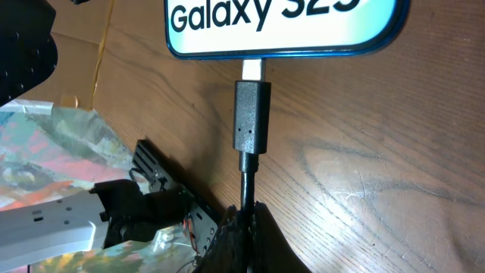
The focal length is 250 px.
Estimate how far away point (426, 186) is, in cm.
23.4
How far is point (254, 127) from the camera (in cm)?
8.4
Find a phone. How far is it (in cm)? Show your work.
Location: (216, 29)
Opposite edges: (166, 29), (400, 29)
Size in the image = 400 - 166 = 234 px
Real size: about 7.0 cm
Depth = focal length * real size / size in the image = 250 * 7.0 / 234 = 7.5 cm
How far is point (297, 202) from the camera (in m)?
0.319
